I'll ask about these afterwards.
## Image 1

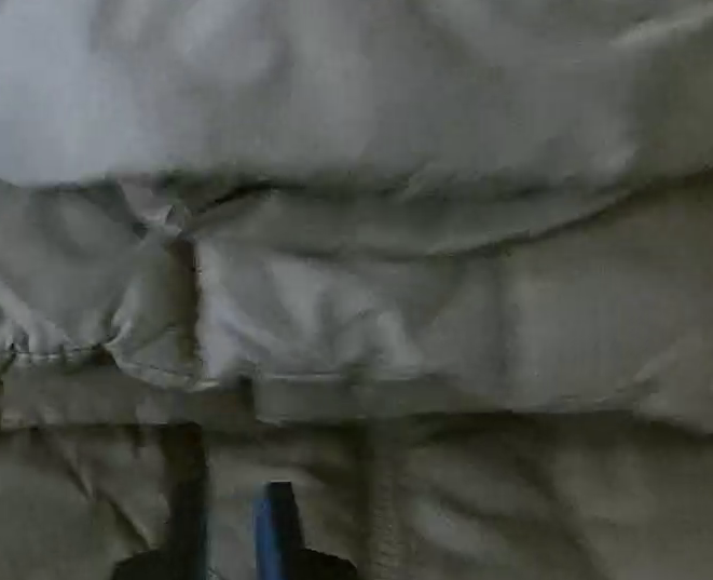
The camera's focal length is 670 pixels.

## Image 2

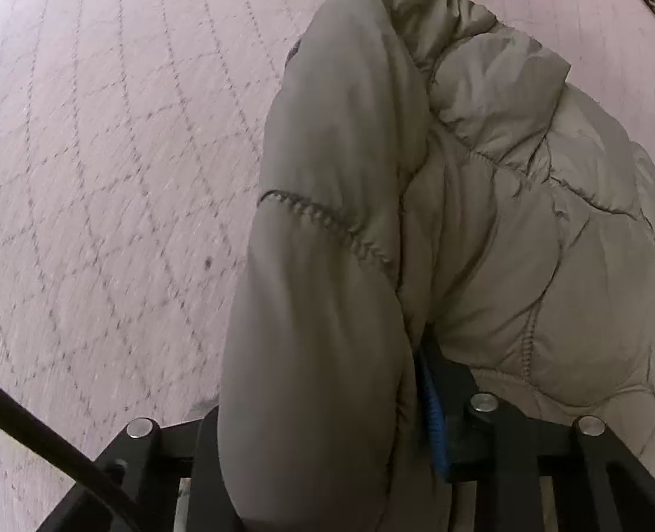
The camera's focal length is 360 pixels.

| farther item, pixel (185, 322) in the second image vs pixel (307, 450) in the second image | Pixel (185, 322) in the second image |
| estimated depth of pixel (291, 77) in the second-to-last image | 4.7 in |
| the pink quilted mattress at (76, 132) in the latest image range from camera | 6.6 in |
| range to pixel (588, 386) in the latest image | 5.6 in |
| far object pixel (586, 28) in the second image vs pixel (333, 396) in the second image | Pixel (586, 28) in the second image |
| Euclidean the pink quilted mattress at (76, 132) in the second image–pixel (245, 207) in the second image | 4.7 in |
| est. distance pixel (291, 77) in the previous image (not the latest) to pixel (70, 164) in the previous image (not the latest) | 1.9 in |
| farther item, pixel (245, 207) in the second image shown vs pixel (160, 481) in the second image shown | Pixel (245, 207) in the second image shown |
